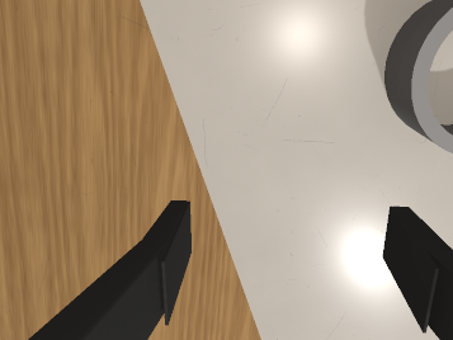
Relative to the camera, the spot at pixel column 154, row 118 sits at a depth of 27.8 centimeters.
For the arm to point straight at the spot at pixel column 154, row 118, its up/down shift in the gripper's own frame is 0.4 centimeters up.
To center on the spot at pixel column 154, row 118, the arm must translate left.
